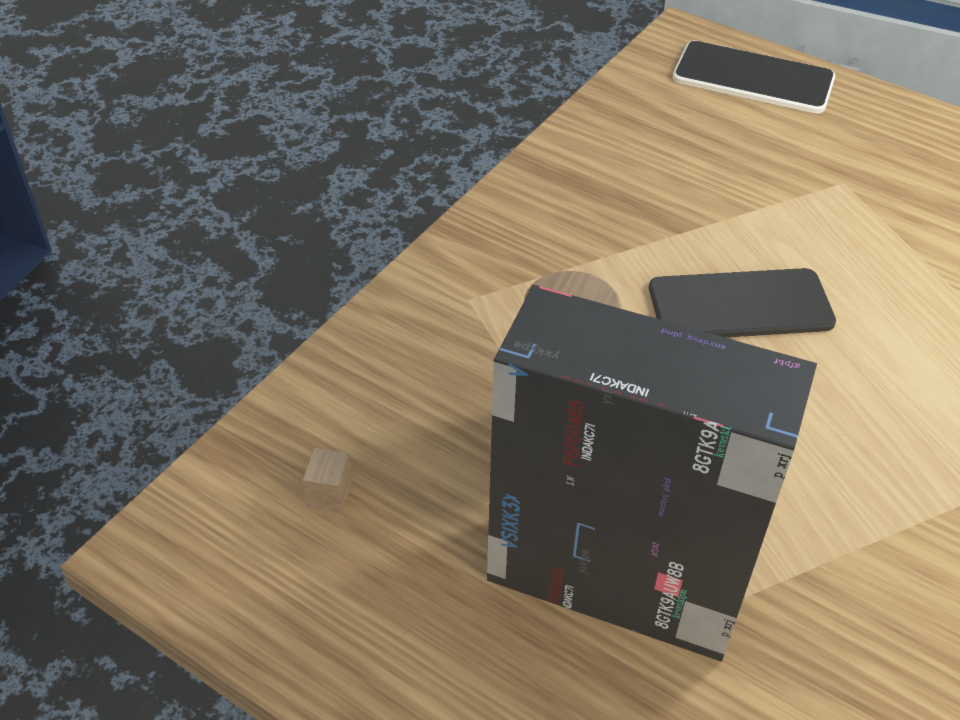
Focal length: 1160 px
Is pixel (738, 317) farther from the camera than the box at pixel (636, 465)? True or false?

True.

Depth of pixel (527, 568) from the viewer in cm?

73.4

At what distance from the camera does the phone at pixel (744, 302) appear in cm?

93.2

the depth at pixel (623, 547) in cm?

67.9

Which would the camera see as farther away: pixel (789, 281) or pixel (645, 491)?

pixel (789, 281)

